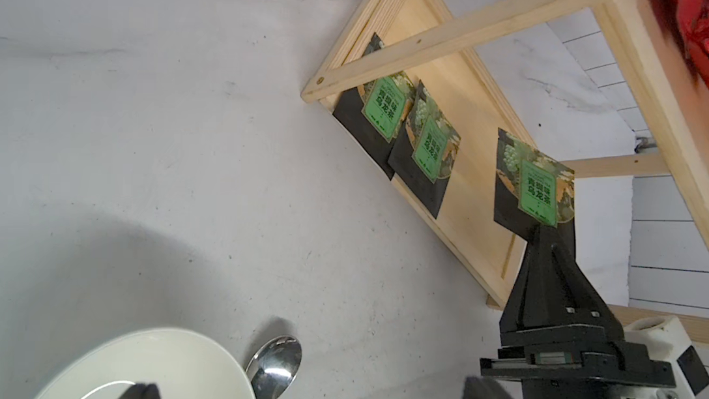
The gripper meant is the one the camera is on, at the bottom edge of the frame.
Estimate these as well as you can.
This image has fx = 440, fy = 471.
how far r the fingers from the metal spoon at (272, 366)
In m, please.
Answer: 0.216 meters.
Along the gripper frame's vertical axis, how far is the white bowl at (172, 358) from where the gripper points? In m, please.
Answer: Down: 0.119 meters.
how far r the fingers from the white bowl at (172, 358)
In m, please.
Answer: 0.176 meters.
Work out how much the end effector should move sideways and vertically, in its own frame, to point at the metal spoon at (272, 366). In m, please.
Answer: Left: 0.019 meters, down: 0.165 meters.
